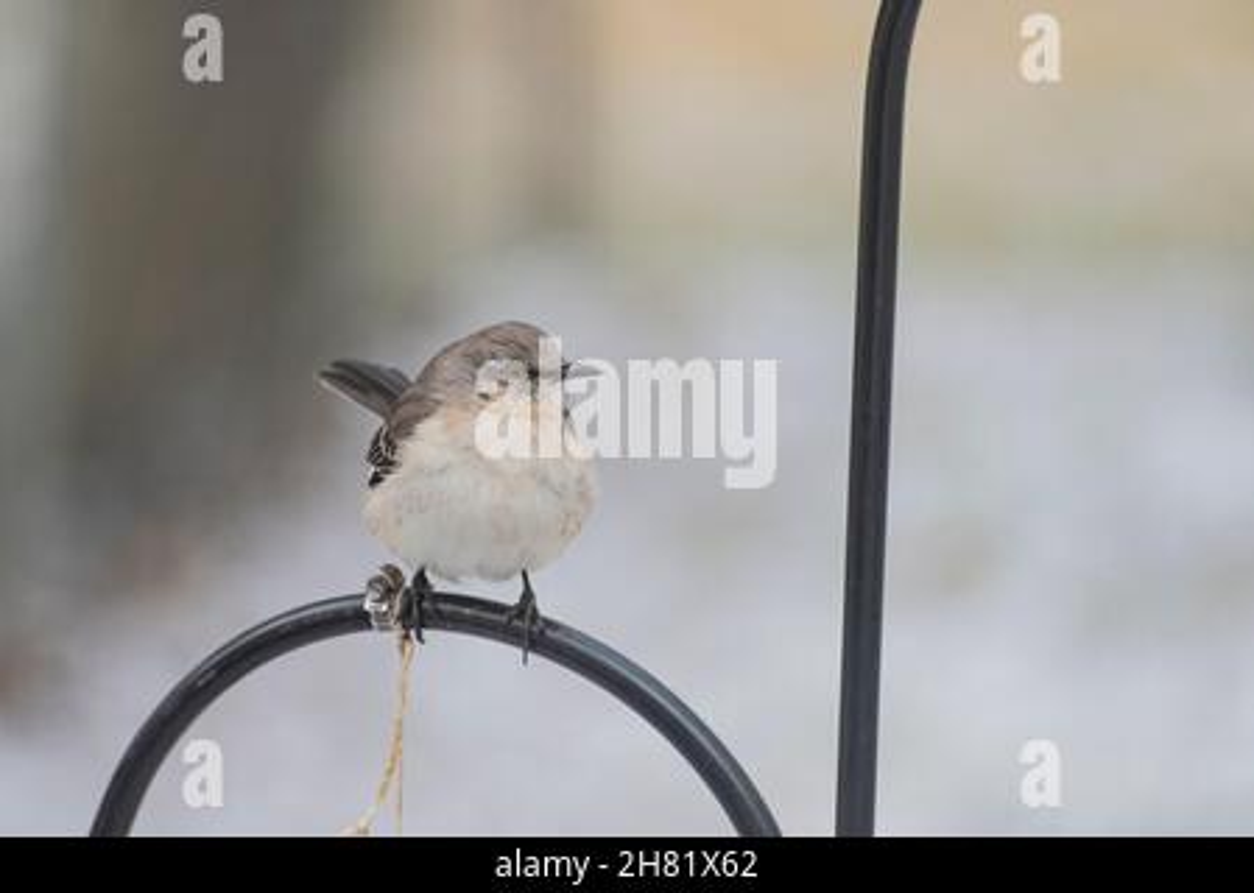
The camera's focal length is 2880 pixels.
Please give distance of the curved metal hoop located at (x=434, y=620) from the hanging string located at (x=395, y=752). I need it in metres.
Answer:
0.048
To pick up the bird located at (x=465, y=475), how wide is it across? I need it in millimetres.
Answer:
78
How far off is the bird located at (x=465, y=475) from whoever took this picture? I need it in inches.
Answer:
39.8
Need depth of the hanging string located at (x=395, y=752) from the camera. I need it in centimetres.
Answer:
88.6
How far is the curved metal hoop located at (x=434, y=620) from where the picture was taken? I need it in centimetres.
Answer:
91.2
